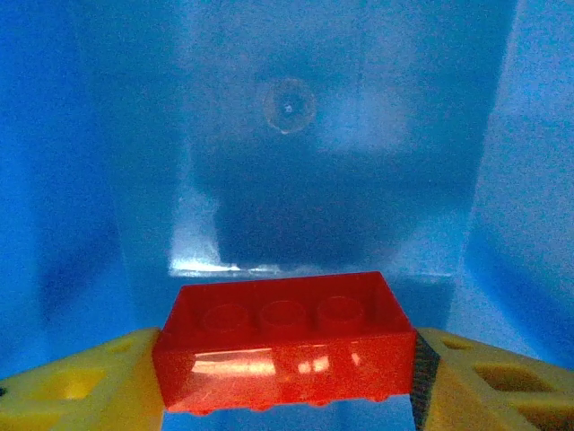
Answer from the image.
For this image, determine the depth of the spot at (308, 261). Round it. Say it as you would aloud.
five inches
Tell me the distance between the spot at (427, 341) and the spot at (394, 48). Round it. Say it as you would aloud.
three inches
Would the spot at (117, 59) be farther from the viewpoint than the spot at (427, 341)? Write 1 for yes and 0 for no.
1
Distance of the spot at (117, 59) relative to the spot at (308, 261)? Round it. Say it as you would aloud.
four inches
